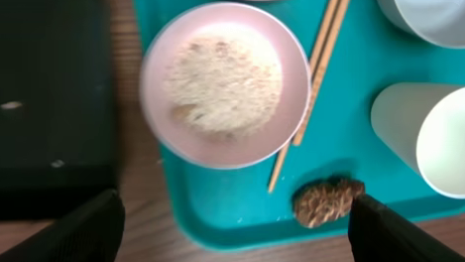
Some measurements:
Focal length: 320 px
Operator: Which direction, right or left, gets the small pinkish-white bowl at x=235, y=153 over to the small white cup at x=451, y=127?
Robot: right
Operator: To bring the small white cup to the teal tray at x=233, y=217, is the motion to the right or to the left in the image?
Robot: left
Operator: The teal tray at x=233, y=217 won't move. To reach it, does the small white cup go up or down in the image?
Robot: down
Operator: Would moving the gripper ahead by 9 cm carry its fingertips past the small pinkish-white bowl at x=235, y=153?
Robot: Nope
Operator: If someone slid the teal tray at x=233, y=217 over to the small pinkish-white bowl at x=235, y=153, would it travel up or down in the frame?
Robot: up
